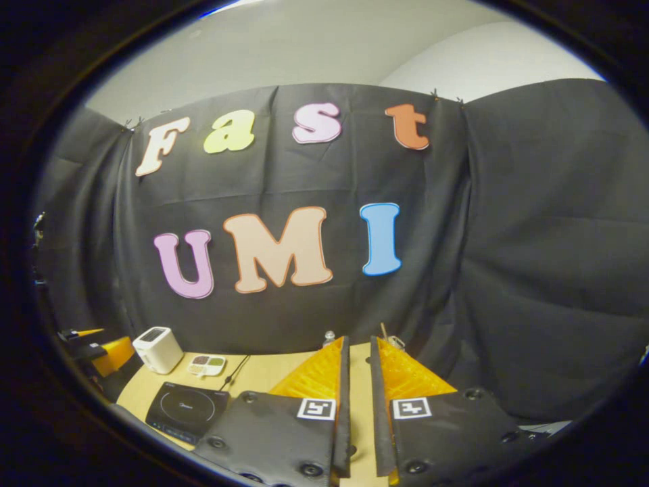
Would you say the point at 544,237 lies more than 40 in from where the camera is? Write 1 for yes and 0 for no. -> 0
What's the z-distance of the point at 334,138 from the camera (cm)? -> 76.5 cm
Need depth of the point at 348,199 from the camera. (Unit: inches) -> 30.8 in
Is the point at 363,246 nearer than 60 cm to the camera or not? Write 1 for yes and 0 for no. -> 0
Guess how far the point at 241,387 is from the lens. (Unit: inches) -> 22.2 in
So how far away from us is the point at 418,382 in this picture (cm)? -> 7.5 cm
